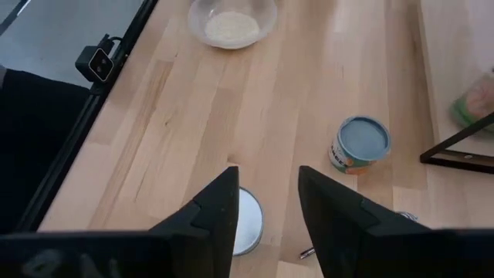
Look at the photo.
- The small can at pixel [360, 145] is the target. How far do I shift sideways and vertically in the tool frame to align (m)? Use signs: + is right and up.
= (0.139, -0.064)
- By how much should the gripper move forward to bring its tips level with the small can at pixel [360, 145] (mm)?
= 203
